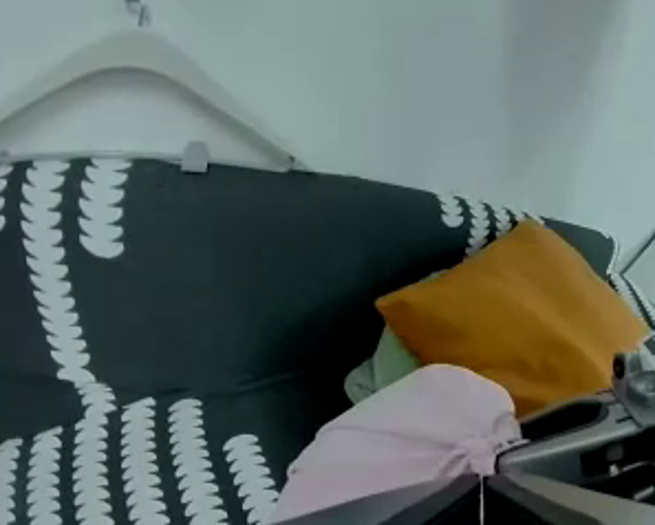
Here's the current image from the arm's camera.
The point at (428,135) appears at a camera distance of 47.1 centimeters.
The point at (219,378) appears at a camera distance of 48.5 centimeters.
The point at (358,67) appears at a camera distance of 38.9 centimeters.
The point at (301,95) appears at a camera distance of 39.7 centimeters.
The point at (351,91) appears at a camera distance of 40.7 centimeters.
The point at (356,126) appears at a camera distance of 43.9 centimeters.
